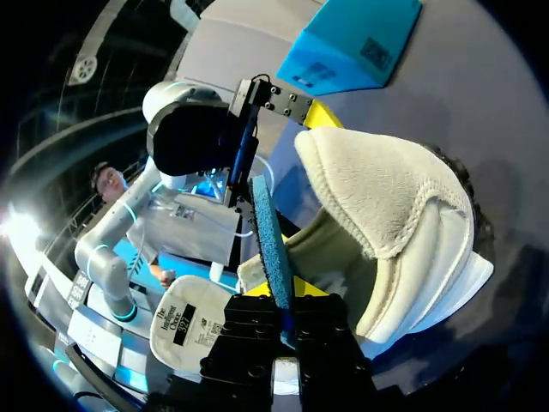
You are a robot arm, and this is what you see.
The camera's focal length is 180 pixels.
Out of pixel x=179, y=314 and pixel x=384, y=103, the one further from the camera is pixel x=384, y=103.
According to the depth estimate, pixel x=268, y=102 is 129 mm from the camera.
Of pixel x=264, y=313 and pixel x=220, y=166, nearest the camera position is pixel x=264, y=313.
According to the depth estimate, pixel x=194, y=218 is 885 mm from the camera.
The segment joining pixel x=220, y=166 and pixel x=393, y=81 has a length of 261 mm.
